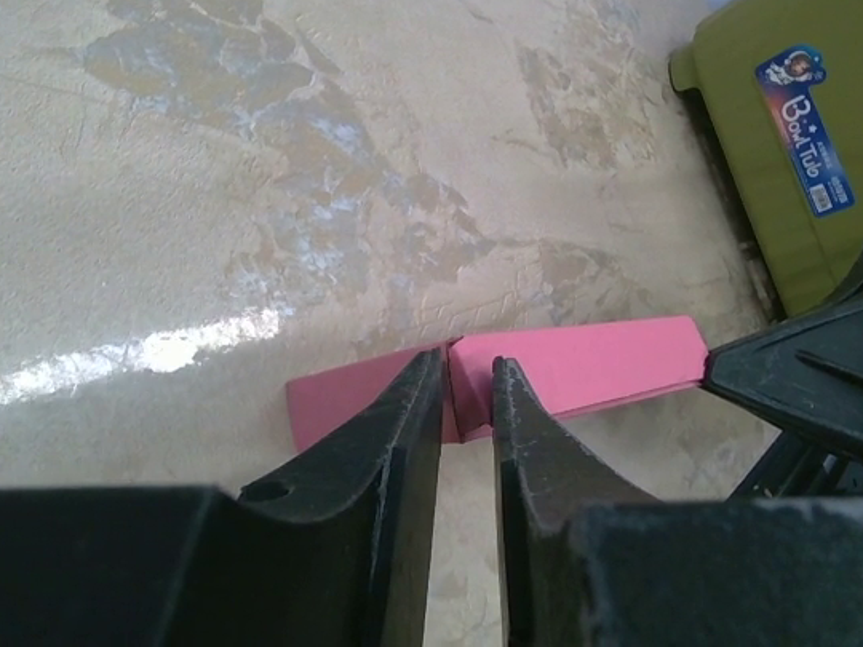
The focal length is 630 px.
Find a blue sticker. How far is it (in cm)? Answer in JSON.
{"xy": [787, 75], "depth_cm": 44.3}
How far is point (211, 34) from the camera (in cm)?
22.7
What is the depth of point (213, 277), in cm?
19.8
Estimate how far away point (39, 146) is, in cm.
17.5
